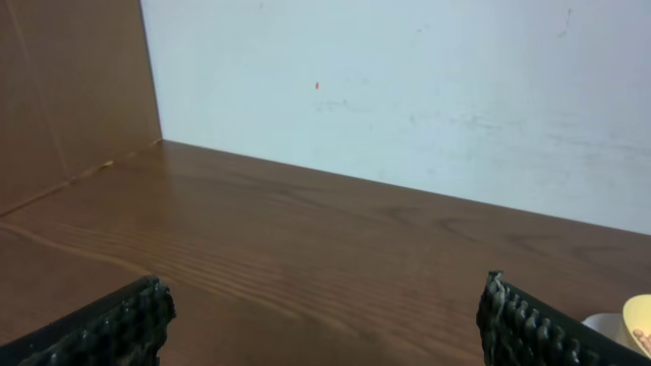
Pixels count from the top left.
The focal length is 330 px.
the surface at (x=524, y=247) z distance from camera: 50cm
the surface at (x=269, y=205) range from camera: 54cm
the surface at (x=353, y=87) distance to camera: 58cm
depth at the surface at (x=322, y=175): 65cm
the surface at (x=137, y=95) depth estimate: 65cm
the surface at (x=577, y=200) distance from lens: 57cm
the surface at (x=238, y=199) observed depth: 55cm
the surface at (x=322, y=175) / the surface at (x=269, y=205) distance: 15cm
